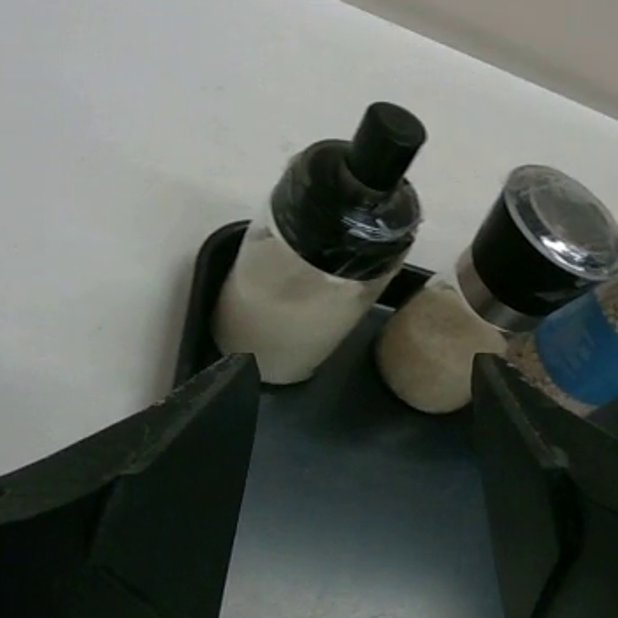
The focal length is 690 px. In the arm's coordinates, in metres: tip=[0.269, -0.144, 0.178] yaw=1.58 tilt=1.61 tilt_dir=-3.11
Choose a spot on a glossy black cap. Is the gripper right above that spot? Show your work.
Glossy black cap: pixel (390, 134)
Going straight down, the gripper lands at: (168, 593)
Gap right in the picture ≈ 0.016 m
Gap up in the picture ≈ 0.116 m
Picture right, in the arm's axes = (cos(yaw), sin(yaw)) = (cos(1.58), sin(1.58)) = (-0.009, 1.000)
Picture up, in the arm's axes = (-sin(yaw), cos(yaw)) = (-1.000, -0.009)
Move = gap right × picture right + gap up × picture up = 0.016 × (-0.009, 1.000) + 0.116 × (-1.000, -0.009) = (-0.116, 0.015) m
Goal = tip + move = (0.269, -0.144) + (-0.116, 0.015) = (0.153, -0.129) m
Distance to move = √((-0.116)² + 0.015²) = 0.117 m
Lined up (within 0.02 m)? 0.117 ≥ 0.02, so no
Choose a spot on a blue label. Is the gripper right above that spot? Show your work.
Blue label: pixel (594, 366)
Going straight down, the gripper lands at: (168, 593)
Gap right in the picture ≈ 0.172 m
Gap up in the picture ≈ 0.114 m
Picture right, in the arm's axes = (cos(yaw), sin(yaw)) = (cos(1.58), sin(1.58)) = (-0.009, 1.000)
Picture up, in the arm's axes = (-sin(yaw), cos(yaw)) = (-1.000, -0.009)
Move = gap right × picture right + gap up × picture up = 0.172 × (-0.009, 1.000) + 0.114 × (-1.000, -0.009) = (-0.116, 0.171) m
Goal = tip + move = (0.269, -0.144) + (-0.116, 0.171) = (0.153, 0.027) m
Distance to move = √((-0.116)² + 0.171²) = 0.207 m
Lined up (within 0.02 m)? 0.207 ≥ 0.02, so no
